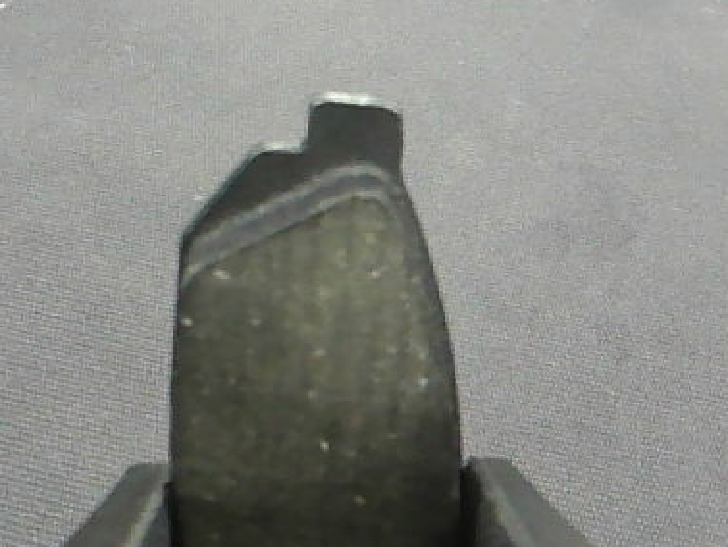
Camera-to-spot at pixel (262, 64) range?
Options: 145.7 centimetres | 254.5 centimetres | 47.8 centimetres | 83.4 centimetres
47.8 centimetres
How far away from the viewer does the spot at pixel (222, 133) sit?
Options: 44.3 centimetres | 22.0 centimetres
44.3 centimetres
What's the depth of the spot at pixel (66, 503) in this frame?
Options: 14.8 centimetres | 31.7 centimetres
31.7 centimetres
